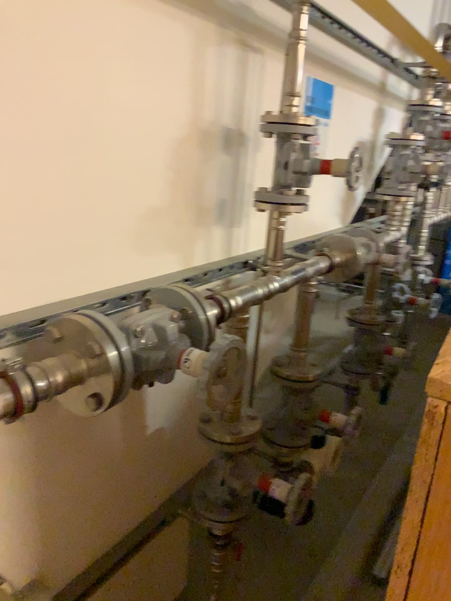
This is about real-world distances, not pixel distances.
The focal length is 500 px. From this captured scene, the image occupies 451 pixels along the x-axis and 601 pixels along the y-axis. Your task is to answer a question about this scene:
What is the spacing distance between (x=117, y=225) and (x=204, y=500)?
85 cm

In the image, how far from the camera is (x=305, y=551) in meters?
2.01

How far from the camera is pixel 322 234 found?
5.99 feet

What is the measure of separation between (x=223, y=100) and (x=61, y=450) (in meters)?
0.91

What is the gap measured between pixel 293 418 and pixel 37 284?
1.02m

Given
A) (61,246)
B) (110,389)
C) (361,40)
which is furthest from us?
(361,40)

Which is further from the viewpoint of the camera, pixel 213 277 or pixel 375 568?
pixel 375 568

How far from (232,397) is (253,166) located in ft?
2.53

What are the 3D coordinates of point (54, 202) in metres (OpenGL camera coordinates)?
(-0.31, 0.17, -0.91)

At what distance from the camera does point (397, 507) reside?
2.24 m

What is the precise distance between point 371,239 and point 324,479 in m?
1.29

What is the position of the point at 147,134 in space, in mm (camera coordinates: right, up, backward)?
(-164, 342, -1071)

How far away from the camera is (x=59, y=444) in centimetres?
104

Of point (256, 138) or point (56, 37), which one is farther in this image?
point (256, 138)

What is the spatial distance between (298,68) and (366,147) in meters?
1.11

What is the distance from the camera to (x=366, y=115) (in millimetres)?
2148

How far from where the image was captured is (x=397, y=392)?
3369mm

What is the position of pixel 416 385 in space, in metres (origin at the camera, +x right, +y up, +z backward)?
(1.29, -0.62, -3.39)

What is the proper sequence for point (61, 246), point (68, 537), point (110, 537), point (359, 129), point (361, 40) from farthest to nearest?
point (359, 129), point (361, 40), point (110, 537), point (68, 537), point (61, 246)

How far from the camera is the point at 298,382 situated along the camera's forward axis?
1.62 meters

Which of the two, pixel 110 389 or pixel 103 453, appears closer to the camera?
pixel 110 389

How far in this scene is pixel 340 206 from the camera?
2064mm

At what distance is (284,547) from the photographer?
6.67 feet
